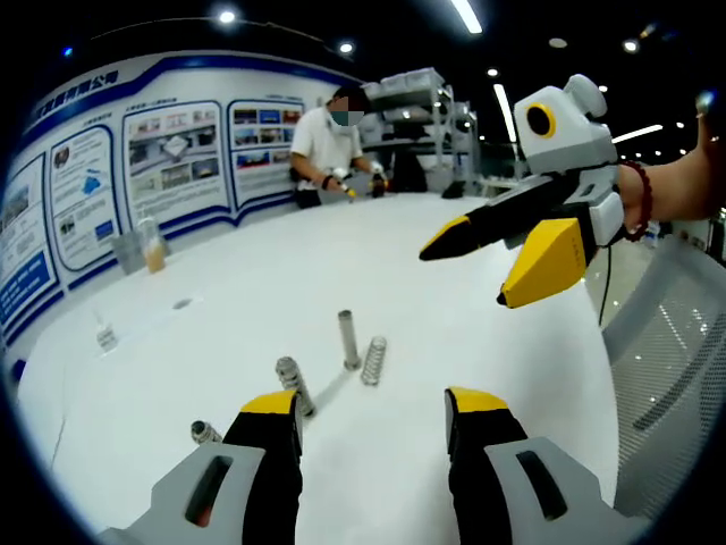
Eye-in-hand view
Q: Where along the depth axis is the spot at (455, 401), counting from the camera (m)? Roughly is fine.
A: 0.09
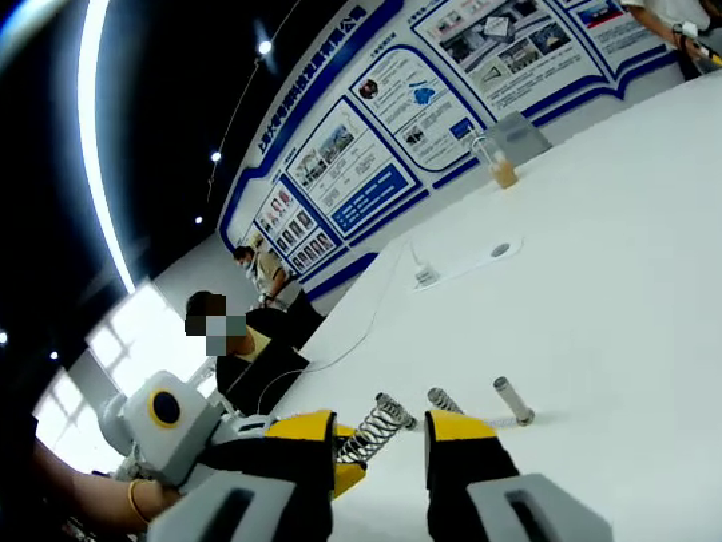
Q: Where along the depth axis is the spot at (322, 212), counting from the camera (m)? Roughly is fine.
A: 3.10
